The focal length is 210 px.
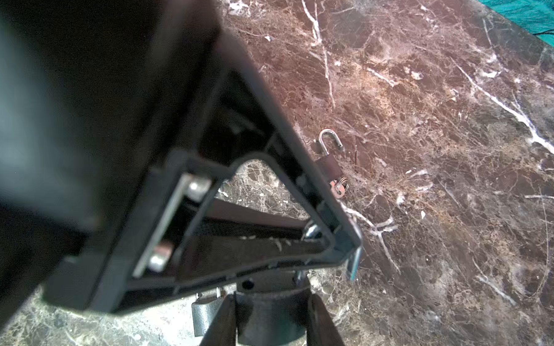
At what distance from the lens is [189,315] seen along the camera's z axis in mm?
205

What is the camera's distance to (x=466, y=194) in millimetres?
263

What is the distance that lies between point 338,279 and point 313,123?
17.3cm

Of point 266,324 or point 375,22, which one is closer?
point 266,324

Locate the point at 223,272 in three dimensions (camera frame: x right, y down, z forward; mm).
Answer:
(-16, 27, 60)

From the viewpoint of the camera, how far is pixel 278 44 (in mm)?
290

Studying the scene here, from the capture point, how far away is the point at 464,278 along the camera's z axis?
0.784ft

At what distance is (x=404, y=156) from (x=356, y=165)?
0.063 meters

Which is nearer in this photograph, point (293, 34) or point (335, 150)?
point (335, 150)

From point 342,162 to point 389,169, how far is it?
0.191 ft

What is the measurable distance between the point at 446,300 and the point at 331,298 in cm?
12.9

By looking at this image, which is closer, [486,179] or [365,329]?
[365,329]

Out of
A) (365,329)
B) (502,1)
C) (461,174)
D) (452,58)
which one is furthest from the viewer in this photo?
(502,1)

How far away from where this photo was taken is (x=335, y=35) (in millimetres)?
301

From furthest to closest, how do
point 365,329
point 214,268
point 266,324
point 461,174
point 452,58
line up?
point 452,58, point 461,174, point 365,329, point 266,324, point 214,268

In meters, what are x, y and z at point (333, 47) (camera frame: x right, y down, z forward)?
(0.077, -0.161, 0.296)

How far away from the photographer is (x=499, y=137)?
285 mm

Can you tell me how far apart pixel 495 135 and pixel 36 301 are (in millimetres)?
562

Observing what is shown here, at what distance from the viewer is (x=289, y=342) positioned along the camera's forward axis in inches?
3.25

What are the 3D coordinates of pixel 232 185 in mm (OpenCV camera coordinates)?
(-52, 14, 240)

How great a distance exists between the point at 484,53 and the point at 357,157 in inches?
9.76

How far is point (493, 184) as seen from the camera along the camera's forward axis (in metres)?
0.269

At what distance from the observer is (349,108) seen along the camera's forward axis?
0.276 m
